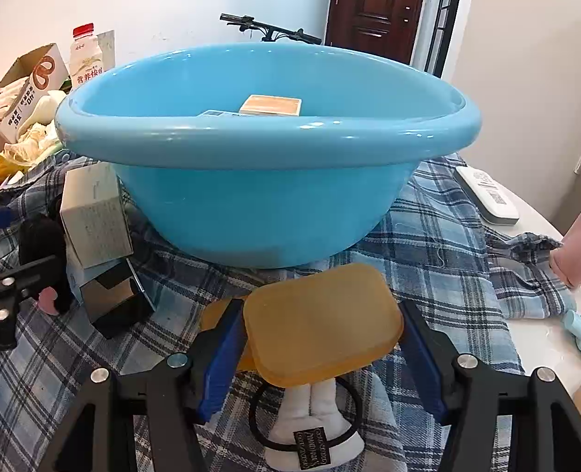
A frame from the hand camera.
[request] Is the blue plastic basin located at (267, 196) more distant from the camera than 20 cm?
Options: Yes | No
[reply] No
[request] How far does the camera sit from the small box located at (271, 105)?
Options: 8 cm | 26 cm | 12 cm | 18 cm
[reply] 26 cm
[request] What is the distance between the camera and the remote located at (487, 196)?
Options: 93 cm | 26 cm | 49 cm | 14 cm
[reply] 26 cm
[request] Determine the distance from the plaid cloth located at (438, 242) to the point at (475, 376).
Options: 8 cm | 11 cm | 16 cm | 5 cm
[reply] 16 cm
